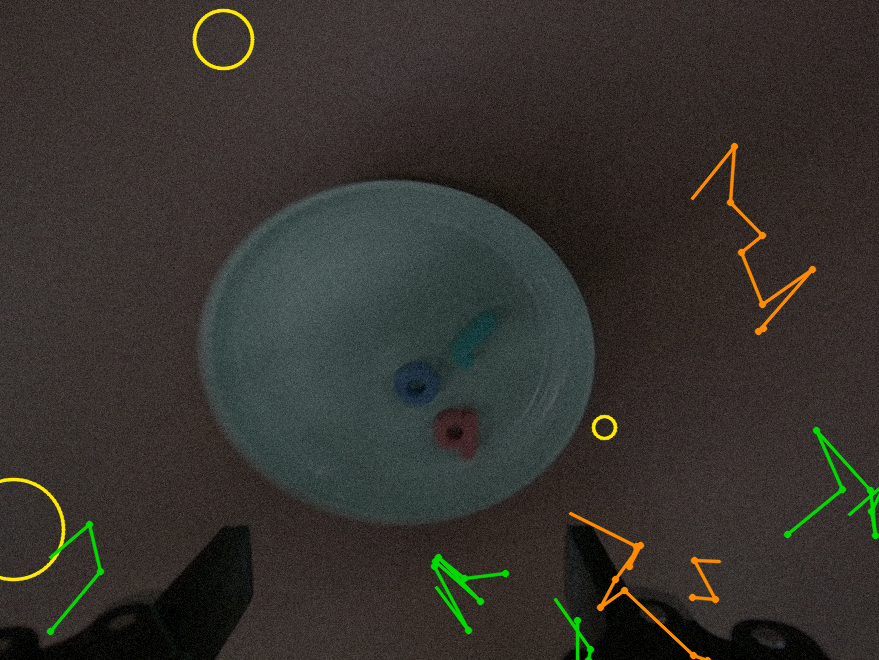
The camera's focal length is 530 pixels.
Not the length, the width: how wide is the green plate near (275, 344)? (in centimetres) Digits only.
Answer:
19.6
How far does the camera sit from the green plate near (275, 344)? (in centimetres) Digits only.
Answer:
28.4
